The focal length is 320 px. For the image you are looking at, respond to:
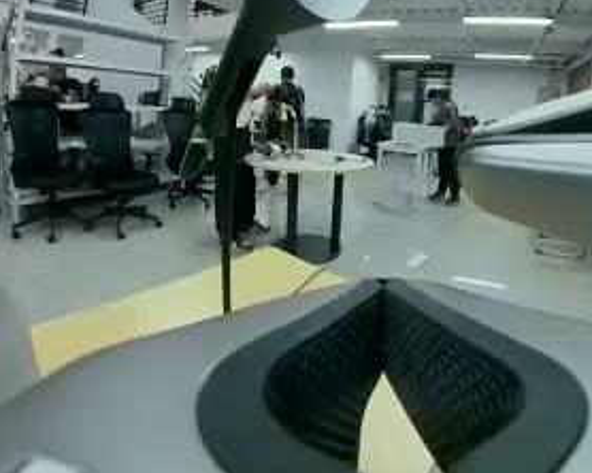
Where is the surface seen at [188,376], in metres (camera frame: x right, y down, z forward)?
(-0.024, 0.032, 0.075)

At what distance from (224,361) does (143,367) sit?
0.019 meters

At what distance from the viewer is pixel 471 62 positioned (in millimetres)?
3287

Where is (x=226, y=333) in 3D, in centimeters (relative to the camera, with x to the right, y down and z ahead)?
(-1.8, 2.6, 9.0)

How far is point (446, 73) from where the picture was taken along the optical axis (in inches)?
133.59

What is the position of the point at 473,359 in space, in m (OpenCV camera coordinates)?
(0.040, 0.032, 0.071)

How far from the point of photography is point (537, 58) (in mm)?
2986

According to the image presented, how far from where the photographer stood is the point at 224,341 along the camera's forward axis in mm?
86

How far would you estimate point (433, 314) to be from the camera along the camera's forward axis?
0.087 meters

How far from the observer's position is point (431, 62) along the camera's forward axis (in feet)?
11.121

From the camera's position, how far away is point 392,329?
106 mm

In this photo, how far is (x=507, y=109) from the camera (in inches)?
130.67

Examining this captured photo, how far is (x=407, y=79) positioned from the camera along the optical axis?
11.584ft
